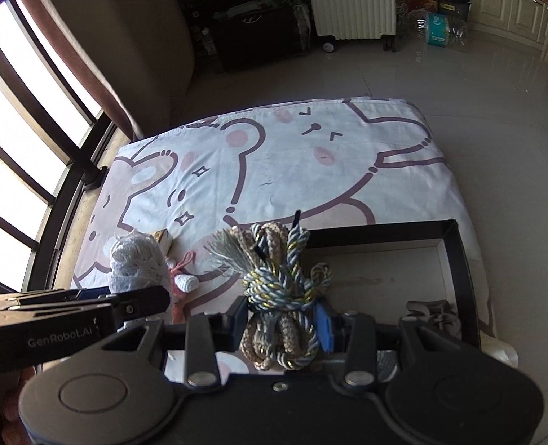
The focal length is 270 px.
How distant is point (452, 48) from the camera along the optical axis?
85.8cm

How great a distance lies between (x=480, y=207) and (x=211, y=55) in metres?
1.10

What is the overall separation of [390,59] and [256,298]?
44.70 inches

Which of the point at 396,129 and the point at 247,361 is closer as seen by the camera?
the point at 247,361

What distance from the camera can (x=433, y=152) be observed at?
388 millimetres

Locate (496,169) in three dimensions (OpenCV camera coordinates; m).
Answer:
(0.594, -0.154, 0.528)

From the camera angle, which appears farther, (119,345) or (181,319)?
(181,319)

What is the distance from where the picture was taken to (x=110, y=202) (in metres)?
0.52

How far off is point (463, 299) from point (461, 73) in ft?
3.41

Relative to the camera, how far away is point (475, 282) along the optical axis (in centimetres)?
27.7

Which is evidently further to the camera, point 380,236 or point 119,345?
point 380,236

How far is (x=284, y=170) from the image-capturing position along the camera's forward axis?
429 mm

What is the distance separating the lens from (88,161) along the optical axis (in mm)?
635

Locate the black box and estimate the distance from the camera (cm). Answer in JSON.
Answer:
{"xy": [458, 274], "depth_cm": 24.4}

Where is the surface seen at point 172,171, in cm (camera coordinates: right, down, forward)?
(-20.1, -10.3, 50.0)

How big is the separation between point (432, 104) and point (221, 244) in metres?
0.86

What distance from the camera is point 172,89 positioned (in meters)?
0.90

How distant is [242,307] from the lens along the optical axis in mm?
122
